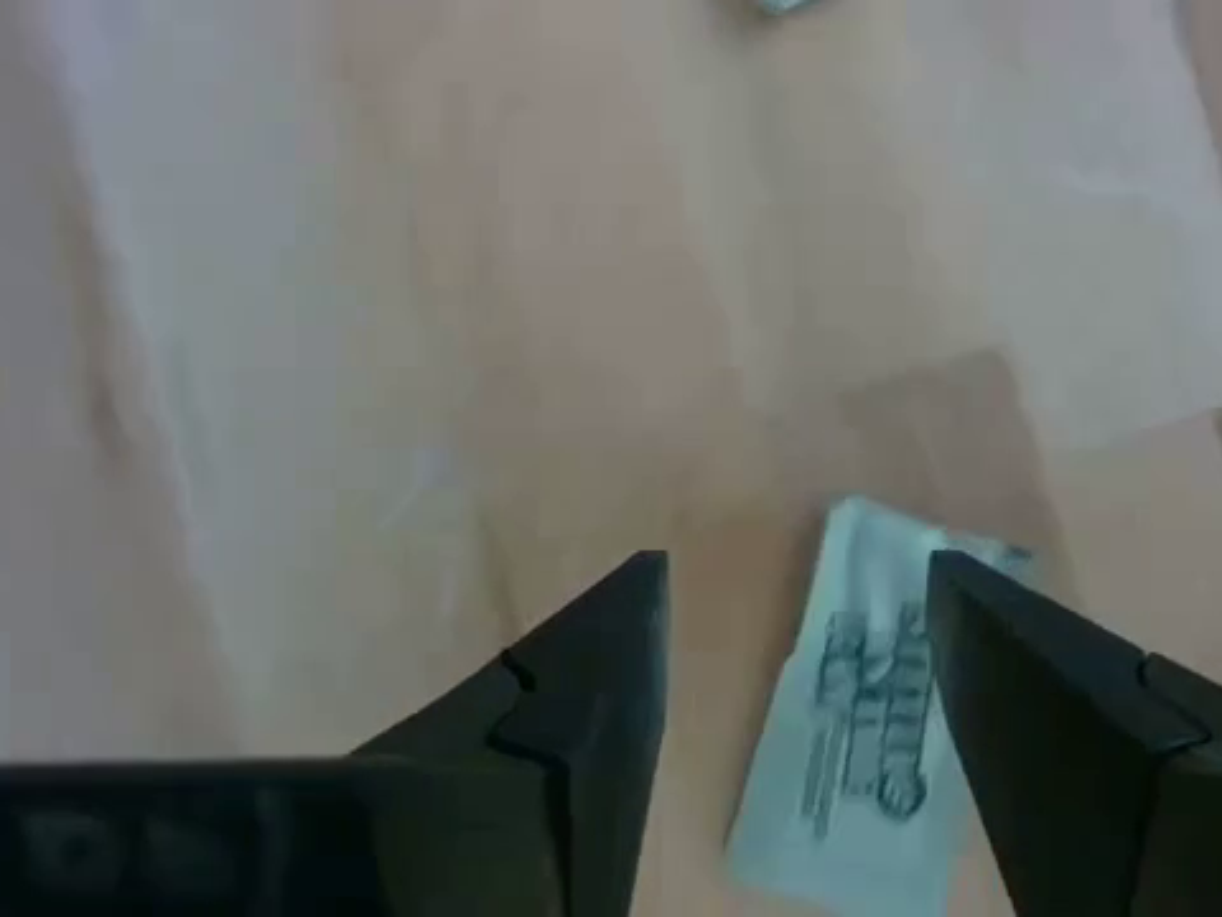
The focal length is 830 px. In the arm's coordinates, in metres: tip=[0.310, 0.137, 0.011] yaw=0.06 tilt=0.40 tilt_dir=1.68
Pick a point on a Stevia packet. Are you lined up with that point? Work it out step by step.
Stevia packet: pixel (859, 701)
Spot straight below the gripper: (809, 579)
Error right in the image ≈ 0.008 m
Error up in the image ≈ -0.019 m
Image right, in the arm's axes = (cos(yaw), sin(yaw)) = (cos(0.06), sin(0.06)) = (0.998, 0.060)
Image up, in the arm's axes = (-sin(yaw), cos(yaw)) = (-0.060, 0.998)
Move = error right * image right + error up * image up = 0.008 * (0.998, 0.060) + (-0.019) * (-0.060, 0.998) = (0.009, -0.018) m
Target = tip + move = (0.310, 0.137) + (0.009, -0.018) = (0.319, 0.119) m
Distance to move = sqrt(0.009^2 + (-0.018)^2) = 0.02012 m
Lined up (within 0.02 m)? 0.02012 >= 0.02, so no
